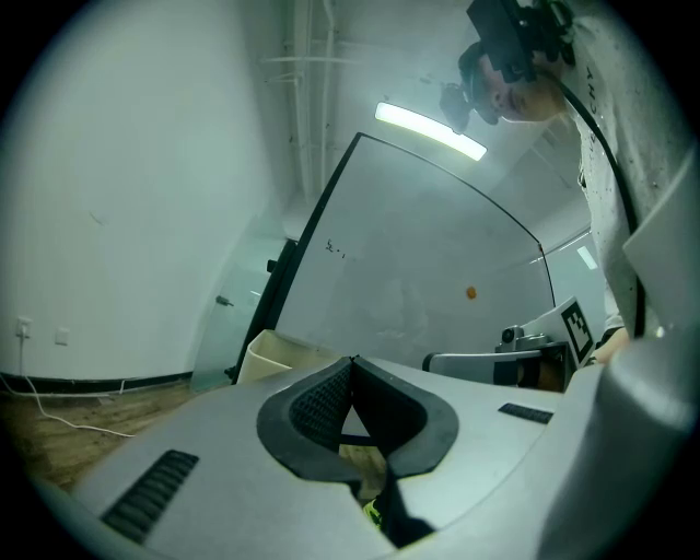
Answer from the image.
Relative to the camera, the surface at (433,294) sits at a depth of 35.8 cm.
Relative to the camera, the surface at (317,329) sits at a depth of 27.9 cm.
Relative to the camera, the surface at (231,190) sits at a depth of 135.5 cm.
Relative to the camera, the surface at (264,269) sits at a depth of 232.5 cm.
